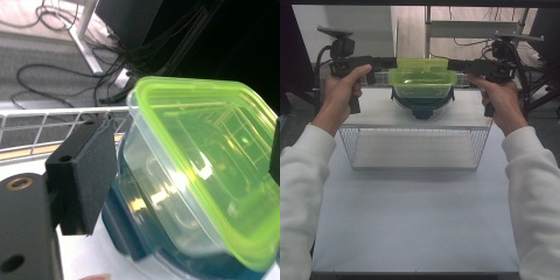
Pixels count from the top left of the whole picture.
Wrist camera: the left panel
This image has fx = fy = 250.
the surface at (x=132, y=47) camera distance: 1.9 m
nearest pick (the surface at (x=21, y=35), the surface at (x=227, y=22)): the surface at (x=227, y=22)
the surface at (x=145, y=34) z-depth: 1.7 m
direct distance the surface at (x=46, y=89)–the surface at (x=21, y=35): 0.5 m
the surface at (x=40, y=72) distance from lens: 1.6 m
